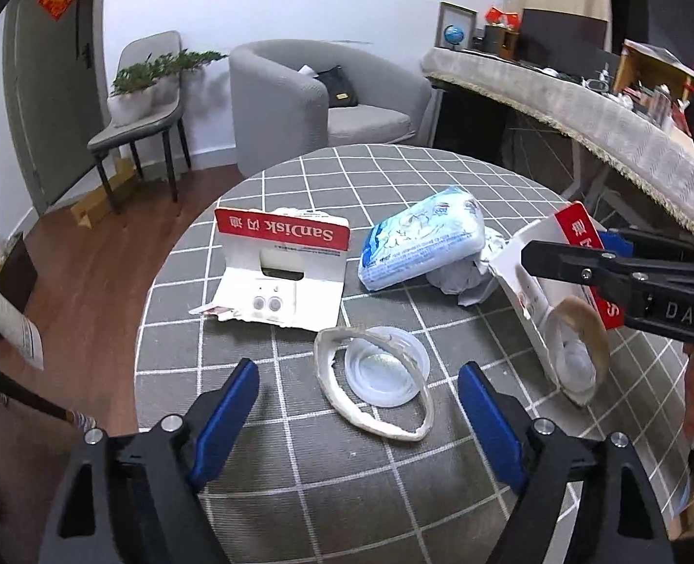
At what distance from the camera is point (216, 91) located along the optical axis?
3.868ft

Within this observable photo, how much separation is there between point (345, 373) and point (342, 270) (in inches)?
2.32

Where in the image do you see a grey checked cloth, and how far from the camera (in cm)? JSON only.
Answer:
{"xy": [408, 180], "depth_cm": 28.8}

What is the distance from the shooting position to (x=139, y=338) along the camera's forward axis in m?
0.14

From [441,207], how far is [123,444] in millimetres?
177

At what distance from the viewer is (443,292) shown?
182mm

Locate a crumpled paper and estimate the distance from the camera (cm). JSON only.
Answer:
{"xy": [462, 273], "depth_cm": 15.7}

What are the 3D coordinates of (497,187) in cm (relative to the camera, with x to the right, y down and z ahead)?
(17.5, -11.2, 30.6)

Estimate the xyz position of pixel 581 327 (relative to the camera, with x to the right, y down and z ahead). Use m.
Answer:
(0.116, 0.023, 0.114)

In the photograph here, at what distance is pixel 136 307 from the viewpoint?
779mm

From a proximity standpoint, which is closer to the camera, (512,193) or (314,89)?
(512,193)

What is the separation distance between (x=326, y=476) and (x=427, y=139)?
1.60m

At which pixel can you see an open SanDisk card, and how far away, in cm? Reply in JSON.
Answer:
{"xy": [282, 263], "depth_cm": 17.2}

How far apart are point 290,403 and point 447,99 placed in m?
1.55

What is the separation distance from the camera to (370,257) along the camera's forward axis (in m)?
0.17

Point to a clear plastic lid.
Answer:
(386, 368)

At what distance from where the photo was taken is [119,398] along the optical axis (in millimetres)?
570

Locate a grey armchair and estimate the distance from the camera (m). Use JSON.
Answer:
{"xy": [320, 102], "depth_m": 0.707}

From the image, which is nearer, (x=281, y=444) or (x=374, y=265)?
(x=281, y=444)

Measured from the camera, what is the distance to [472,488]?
3.92 inches

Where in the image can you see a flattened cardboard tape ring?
[349, 413]

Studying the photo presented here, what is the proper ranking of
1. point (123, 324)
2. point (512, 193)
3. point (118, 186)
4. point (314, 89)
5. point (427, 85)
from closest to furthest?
point (512, 193) < point (314, 89) < point (123, 324) < point (427, 85) < point (118, 186)

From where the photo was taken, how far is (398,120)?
3.416 ft
